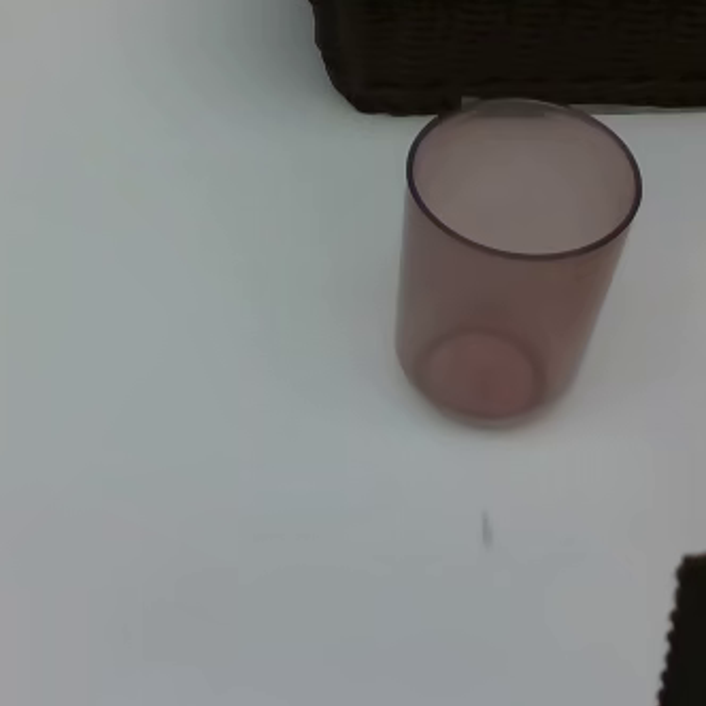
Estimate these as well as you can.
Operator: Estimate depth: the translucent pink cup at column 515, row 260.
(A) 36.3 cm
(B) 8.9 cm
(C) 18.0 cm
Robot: (A)
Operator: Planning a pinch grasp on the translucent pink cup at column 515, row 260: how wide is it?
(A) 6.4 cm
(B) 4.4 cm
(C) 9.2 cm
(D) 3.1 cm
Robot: (A)
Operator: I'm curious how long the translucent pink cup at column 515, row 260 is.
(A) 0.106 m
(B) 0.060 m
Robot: (A)
